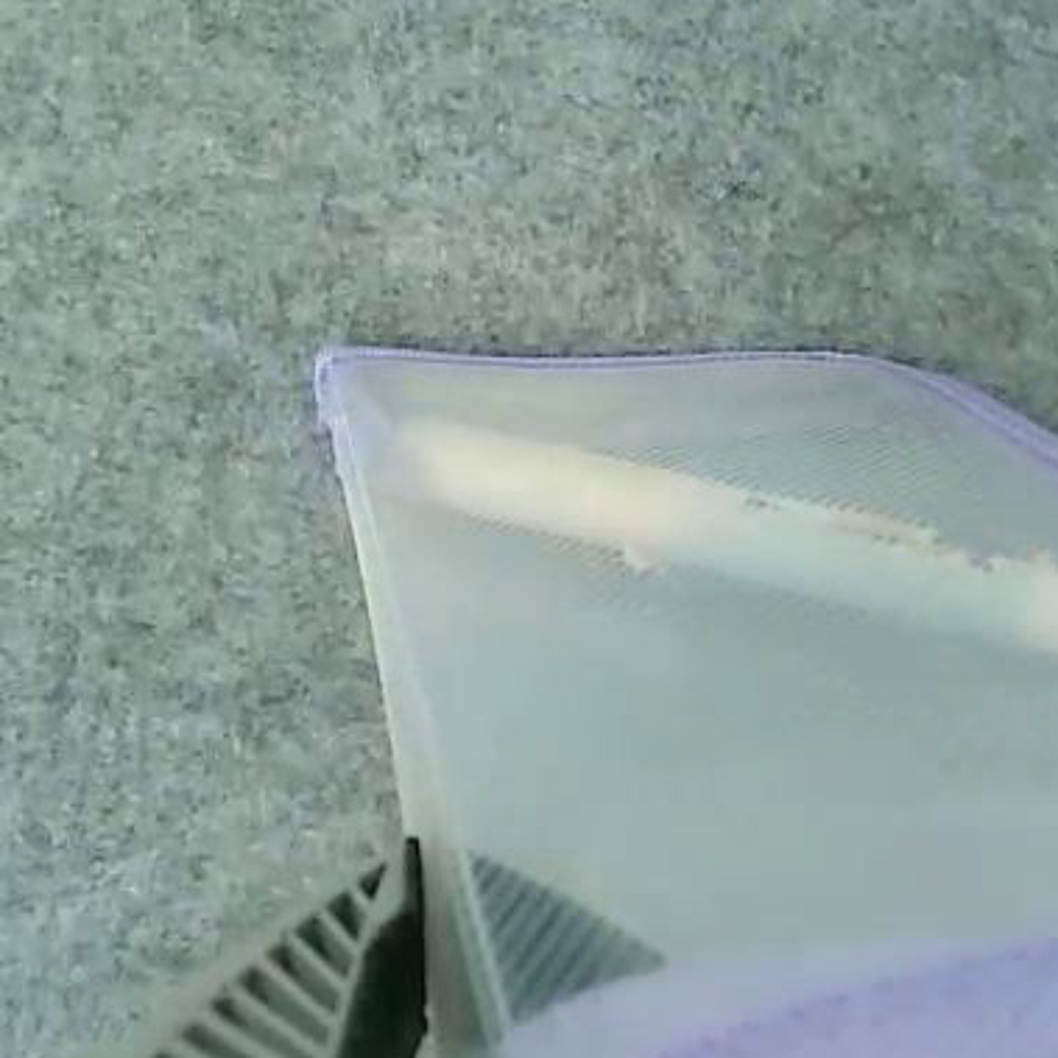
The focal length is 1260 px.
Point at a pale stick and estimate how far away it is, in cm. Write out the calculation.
Pixel: (760, 537)
Endpoints: (764, 586), (783, 499)
Size in the image = √((783 - 764)² + (586 - 499)²) = 89 px
True size ≈ 1.8 cm
Depth = focal length × true size / size in the image = 1260 × 1.8 / 89 = 25.5 cm
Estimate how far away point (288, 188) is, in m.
0.266
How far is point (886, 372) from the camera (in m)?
0.278
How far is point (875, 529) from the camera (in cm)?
24.0
